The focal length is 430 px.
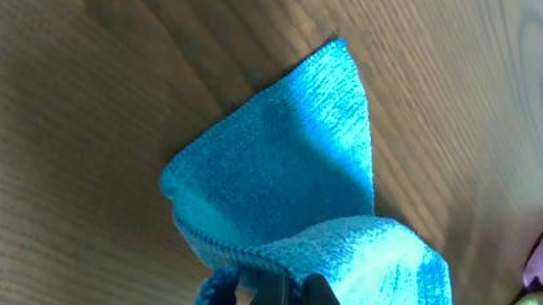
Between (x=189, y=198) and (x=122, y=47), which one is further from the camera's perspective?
(x=189, y=198)

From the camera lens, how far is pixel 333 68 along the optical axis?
23.4 cm

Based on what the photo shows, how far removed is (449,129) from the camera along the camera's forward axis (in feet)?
1.116

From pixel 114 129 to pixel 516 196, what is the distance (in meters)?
0.466

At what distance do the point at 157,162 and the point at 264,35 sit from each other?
0.078 m

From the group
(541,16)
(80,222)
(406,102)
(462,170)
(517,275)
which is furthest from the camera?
(517,275)

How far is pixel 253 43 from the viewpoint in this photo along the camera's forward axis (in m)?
0.201

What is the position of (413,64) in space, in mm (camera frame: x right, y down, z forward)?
(97, -61, 285)

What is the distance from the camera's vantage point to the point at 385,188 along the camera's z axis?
300 mm

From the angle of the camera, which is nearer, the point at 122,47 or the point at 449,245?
the point at 122,47

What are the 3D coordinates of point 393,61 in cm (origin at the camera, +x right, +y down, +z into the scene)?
(8.0, -5.9, 27.1)

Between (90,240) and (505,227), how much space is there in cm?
46.2

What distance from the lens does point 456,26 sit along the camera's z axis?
1.014ft

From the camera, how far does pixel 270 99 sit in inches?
8.37

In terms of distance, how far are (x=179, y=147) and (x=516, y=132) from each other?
38.4 centimetres

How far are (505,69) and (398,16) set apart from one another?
0.589ft

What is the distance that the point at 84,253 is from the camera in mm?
175

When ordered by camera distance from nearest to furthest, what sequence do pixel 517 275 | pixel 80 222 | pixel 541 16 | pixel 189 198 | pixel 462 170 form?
pixel 80 222 → pixel 189 198 → pixel 462 170 → pixel 541 16 → pixel 517 275

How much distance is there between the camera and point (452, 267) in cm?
41.0

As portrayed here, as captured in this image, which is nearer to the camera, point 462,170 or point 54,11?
point 54,11

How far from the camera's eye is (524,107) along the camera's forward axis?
428mm

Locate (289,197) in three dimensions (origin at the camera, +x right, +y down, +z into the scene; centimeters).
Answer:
(1.0, 2.4, 23.2)

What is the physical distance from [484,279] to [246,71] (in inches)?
16.43
